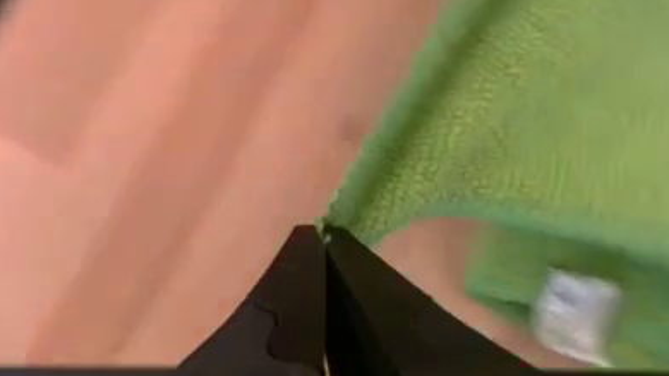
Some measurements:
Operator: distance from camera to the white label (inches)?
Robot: 6.0 inches
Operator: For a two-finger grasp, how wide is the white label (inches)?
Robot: 0.8 inches
